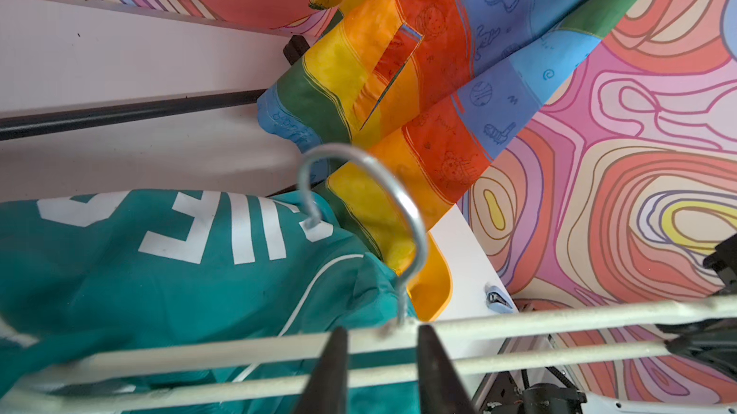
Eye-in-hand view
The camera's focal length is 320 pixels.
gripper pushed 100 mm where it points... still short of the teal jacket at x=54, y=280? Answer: No.
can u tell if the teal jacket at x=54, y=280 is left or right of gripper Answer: The answer is left.
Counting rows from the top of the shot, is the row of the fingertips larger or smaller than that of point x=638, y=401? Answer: The row number is smaller for the fingertips.
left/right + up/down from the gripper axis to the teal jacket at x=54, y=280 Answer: It's 153 mm left and 25 mm down in the gripper's frame.
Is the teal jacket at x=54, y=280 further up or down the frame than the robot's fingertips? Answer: In the frame, the teal jacket at x=54, y=280 appears further up.
